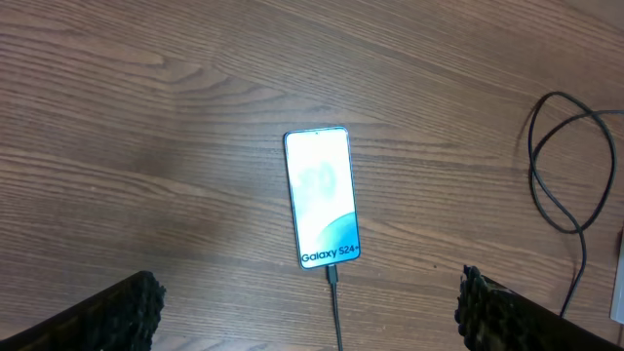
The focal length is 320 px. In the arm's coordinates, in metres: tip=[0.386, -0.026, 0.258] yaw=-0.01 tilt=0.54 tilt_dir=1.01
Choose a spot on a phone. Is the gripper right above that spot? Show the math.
Phone: pixel (317, 146)
Where the gripper would land: (240, 205)
Error right in the image ≈ 0.083 m
Error up in the image ≈ 0.066 m
Image right, in the arm's axes = (cos(yaw), sin(yaw)) = (cos(-0.01), sin(-0.01)) = (1.000, -0.010)
Image up, in the arm's axes = (-sin(yaw), cos(yaw)) = (0.010, 1.000)
Move = error right × image right + error up × image up = 0.083 × (1.000, -0.010) + 0.066 × (0.010, 1.000) = (0.084, 0.065) m
Target = tip + move = (0.386, -0.026) + (0.084, 0.065) = (0.470, 0.039) m
Distance to move = √(0.084² + 0.065²) = 0.106 m
Lined up (within 0.02 m)? 0.106 ≥ 0.02, so no
